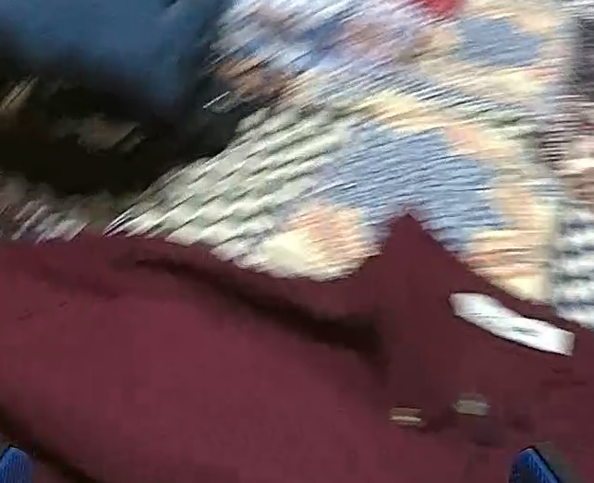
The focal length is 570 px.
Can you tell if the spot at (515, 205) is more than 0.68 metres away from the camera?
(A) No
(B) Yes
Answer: A
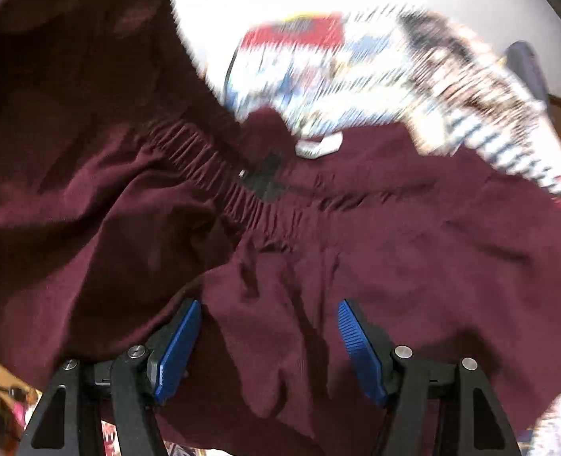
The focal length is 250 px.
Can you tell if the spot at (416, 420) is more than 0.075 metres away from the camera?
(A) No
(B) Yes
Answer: A
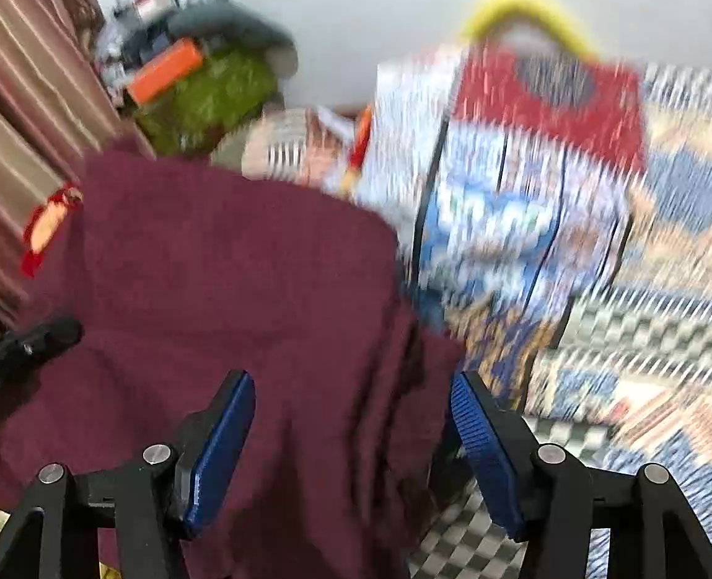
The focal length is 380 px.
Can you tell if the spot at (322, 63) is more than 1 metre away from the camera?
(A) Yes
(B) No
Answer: A
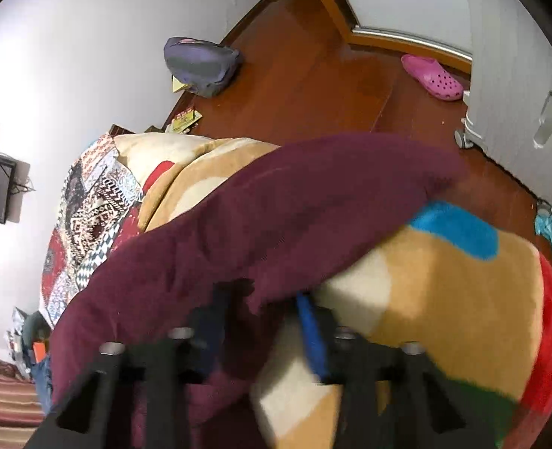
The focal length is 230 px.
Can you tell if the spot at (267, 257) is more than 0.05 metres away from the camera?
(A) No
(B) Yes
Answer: B
